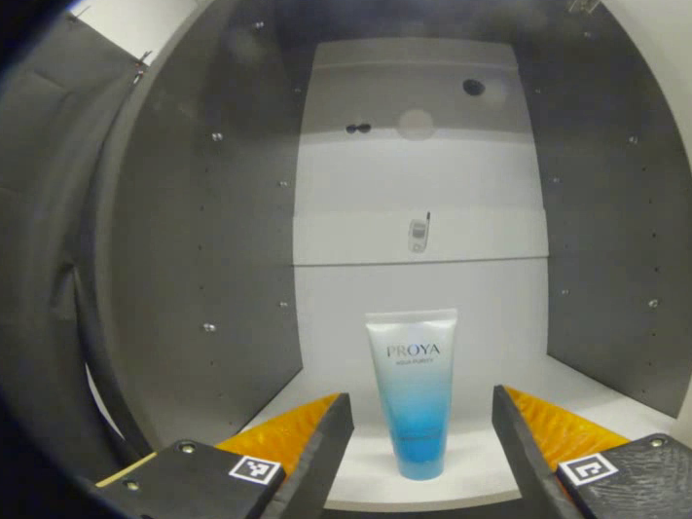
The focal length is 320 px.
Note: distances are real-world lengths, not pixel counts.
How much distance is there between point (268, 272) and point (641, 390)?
16.70 inches

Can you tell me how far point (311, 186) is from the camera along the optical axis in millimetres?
456

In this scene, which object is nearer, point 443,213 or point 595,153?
point 595,153

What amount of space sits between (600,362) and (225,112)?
483 mm

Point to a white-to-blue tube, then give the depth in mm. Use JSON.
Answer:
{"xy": [415, 393], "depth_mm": 155}

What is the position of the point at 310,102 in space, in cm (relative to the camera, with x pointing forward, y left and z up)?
(47.2, 7.5, 30.0)

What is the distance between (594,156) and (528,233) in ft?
0.562

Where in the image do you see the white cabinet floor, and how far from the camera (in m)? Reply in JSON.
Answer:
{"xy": [472, 466], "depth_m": 0.163}

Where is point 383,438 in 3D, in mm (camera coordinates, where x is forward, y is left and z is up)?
(231, -22, -179)

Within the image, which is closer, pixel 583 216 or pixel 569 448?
pixel 569 448

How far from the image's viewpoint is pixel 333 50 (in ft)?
1.557

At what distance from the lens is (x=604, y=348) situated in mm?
233

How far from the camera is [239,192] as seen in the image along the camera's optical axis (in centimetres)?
29.4

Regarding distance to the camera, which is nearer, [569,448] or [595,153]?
[569,448]

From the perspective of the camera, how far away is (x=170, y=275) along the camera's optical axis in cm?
19.3

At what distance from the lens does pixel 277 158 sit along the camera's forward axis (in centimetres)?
38.7

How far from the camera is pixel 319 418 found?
0.121m

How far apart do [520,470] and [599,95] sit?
0.377 m

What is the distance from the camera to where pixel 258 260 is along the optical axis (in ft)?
1.110
